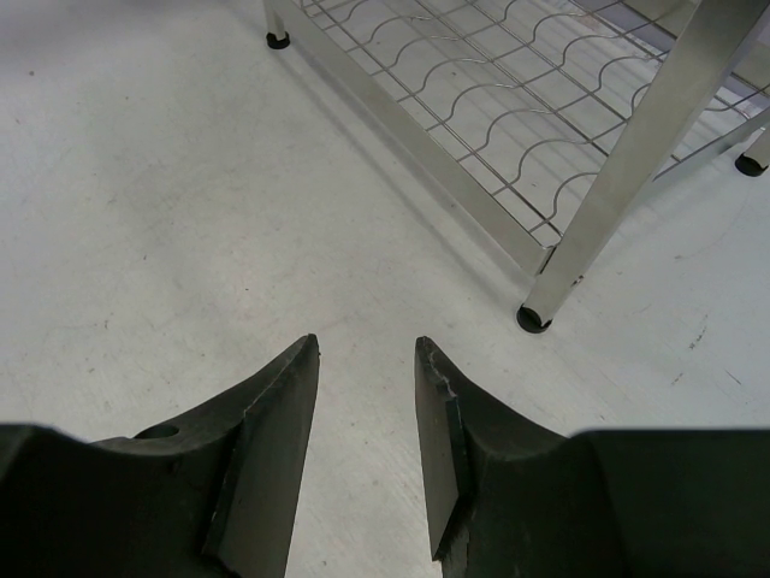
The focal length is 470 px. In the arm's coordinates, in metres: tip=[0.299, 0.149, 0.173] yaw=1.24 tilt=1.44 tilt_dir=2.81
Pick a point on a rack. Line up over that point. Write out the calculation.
Rack: at (514, 96)
Going straight down, the gripper lands at: (366, 461)
Error right in the image ≈ 0.127 m
Error up in the image ≈ 0.328 m
Image right, in the arm's axes = (cos(yaw), sin(yaw)) = (cos(1.24), sin(1.24)) = (0.325, 0.946)
Image up, in the arm's axes = (-sin(yaw), cos(yaw)) = (-0.946, 0.325)
Move = error right * image right + error up * image up = 0.127 * (0.325, 0.946) + 0.328 * (-0.946, 0.325) = (-0.269, 0.227) m
New position = tip + move = (0.299, 0.149) + (-0.269, 0.227) = (0.030, 0.376) m
Distance to move = sqrt((-0.269)^2 + 0.227^2) = 0.352 m
Lined up before the move (within 0.02 m)? 0.352 >= 0.02, so no
